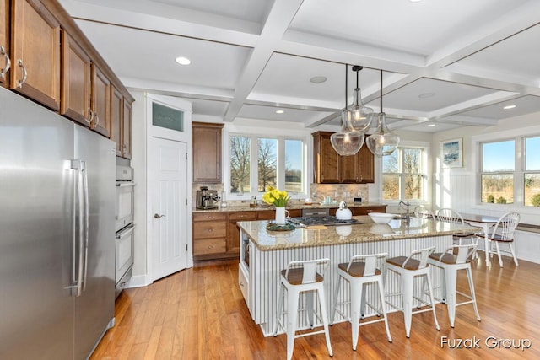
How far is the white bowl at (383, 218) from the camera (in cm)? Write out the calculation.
Endpoints: (368, 214), (395, 215)
Physical size ≈ 30.6 cm
Size in pixels = √((395 - 368)² + (215 - 214)²) = 27 px
Focal length ≈ 260 px
Depth = focal length × physical size / size in pixels = 260 × 30.6 / 27 = 294.7 cm
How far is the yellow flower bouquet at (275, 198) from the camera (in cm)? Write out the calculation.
Endpoints: (263, 193), (288, 202)
Physical size ≈ 27.1 cm
Size in pixels = √((288 - 263)² + (202 - 193)²) = 27 px
Depth = focal length × physical size / size in pixels = 260 × 27.1 / 27 = 261.0 cm
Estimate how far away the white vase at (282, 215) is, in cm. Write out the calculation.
Endpoints: (281, 207), (281, 225)
Physical size ≈ 19.1 cm
Size in pixels = 225 - 207 = 18 px
Depth = focal length × physical size / size in pixels = 260 × 19.1 / 18 = 275.9 cm
